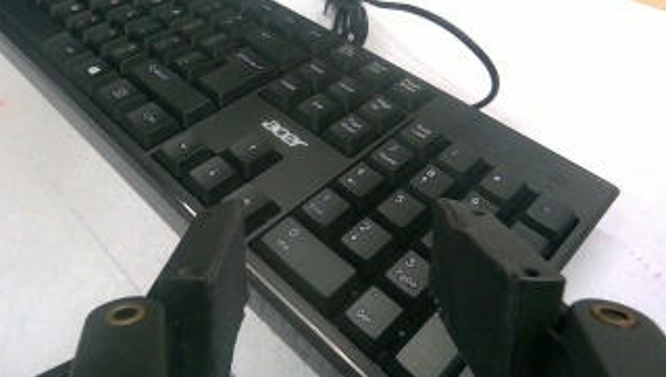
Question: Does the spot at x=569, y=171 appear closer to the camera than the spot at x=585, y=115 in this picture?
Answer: Yes.

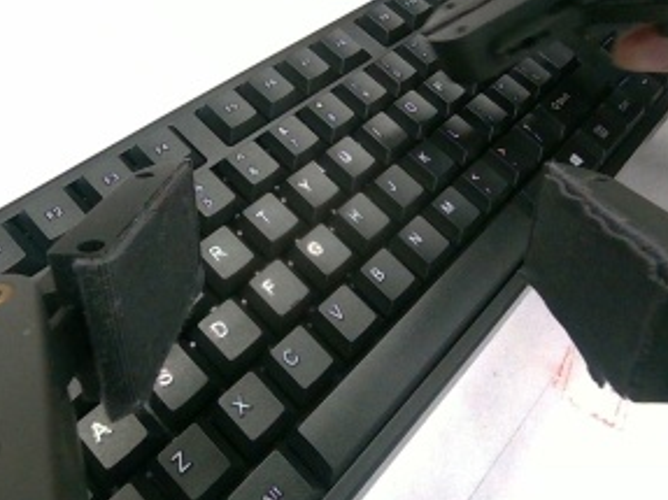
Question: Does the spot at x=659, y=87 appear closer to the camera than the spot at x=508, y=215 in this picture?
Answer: No.

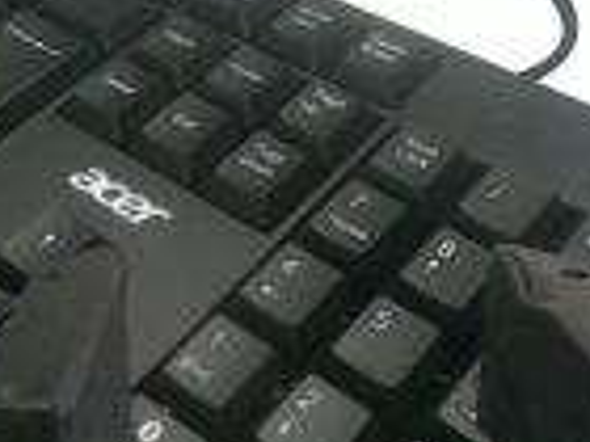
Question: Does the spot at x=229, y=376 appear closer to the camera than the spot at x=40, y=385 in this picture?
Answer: No.

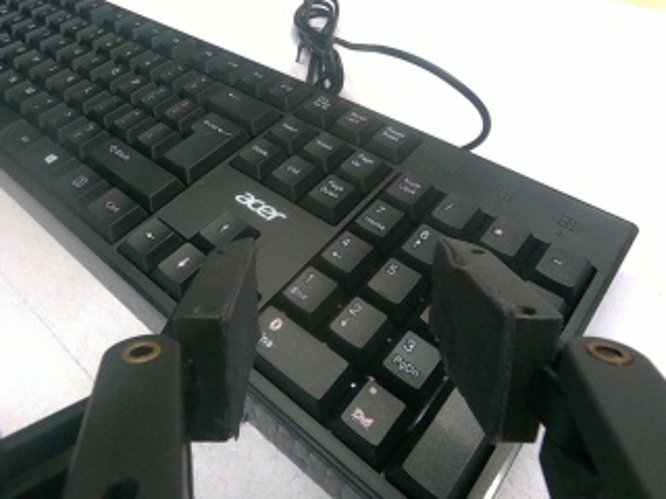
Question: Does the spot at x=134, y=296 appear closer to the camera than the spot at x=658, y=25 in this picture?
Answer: Yes.

